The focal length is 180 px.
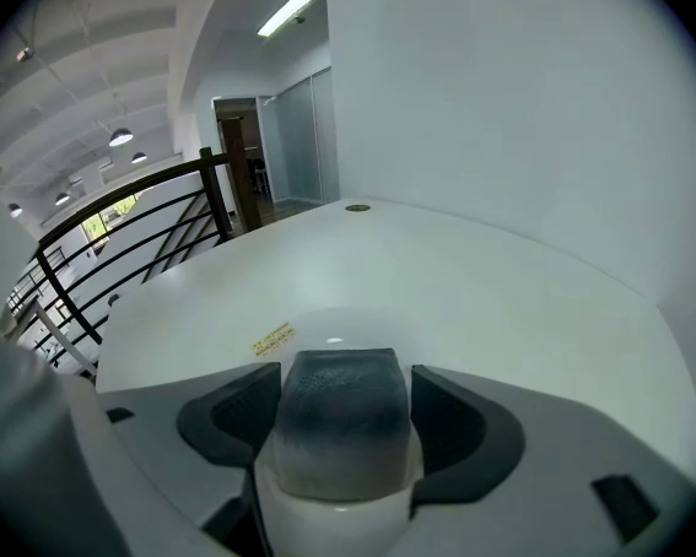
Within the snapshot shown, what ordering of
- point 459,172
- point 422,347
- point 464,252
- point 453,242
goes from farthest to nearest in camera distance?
point 459,172 → point 453,242 → point 464,252 → point 422,347

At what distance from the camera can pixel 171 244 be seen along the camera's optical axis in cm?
117.1

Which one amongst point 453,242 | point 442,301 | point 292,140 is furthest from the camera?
point 292,140

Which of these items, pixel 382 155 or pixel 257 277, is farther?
pixel 382 155

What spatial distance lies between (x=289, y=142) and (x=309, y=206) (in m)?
1.630

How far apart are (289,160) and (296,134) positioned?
0.687m

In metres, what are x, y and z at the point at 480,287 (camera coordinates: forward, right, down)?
(0.167, 0.136, 0.010)

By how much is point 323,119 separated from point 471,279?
3.673 metres

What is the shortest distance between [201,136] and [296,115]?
1908 mm

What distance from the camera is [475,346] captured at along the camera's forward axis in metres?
0.115

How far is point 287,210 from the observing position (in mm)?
3460

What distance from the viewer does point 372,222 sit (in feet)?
1.068

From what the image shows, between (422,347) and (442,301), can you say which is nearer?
(422,347)

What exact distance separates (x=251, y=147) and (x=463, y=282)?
5248 millimetres

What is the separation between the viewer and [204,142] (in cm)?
250.8

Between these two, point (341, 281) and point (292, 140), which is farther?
point (292, 140)

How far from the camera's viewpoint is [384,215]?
0.362 m

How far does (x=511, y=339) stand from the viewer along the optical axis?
116 mm

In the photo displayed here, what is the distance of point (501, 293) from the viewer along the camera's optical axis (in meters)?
0.157

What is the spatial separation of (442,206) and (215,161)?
1.597 m

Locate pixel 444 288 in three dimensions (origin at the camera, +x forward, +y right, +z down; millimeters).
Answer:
(168, 94, 10)

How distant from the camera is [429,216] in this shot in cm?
34.9

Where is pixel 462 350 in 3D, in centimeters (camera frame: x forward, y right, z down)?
(11.5, 8.1, 5.1)
